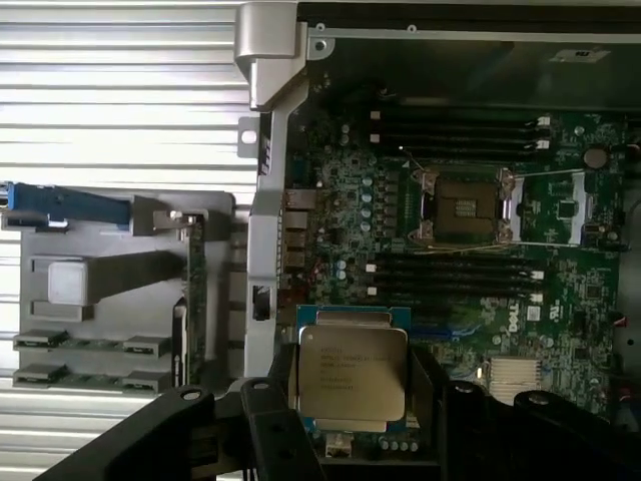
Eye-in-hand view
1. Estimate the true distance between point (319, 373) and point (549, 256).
31.2 centimetres
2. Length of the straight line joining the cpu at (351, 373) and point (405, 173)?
26.3 centimetres
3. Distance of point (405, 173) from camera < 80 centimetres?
Yes
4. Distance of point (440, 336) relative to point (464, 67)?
23.0 centimetres
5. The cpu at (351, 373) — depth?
13.8 centimetres
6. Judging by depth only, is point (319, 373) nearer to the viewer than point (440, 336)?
Yes
